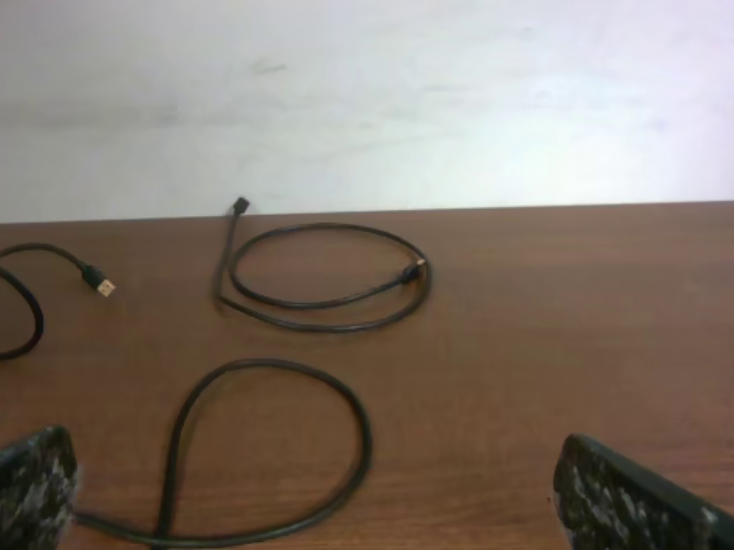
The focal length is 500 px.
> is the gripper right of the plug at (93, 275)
Yes
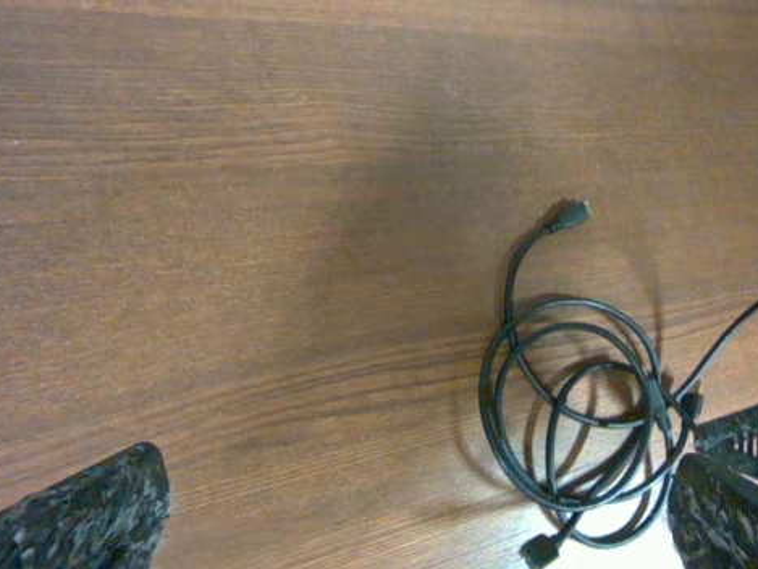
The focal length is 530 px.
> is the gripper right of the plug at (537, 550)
No
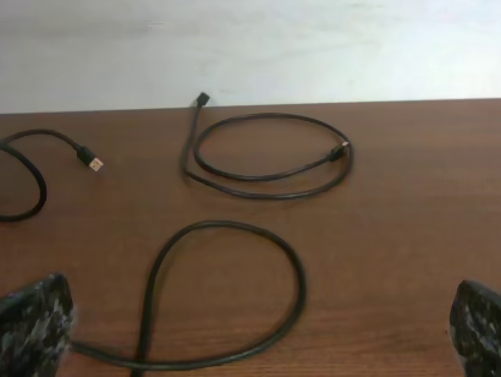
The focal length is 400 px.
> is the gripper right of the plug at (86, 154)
Yes
